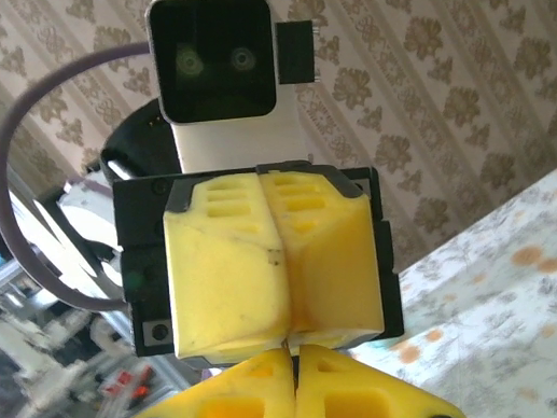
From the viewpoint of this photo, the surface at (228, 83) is 14.9 cm away.
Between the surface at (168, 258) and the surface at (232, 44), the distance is 8.3 cm.
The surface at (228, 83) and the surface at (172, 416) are 11.3 cm apart.
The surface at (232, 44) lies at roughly 14.4 cm from the camera.
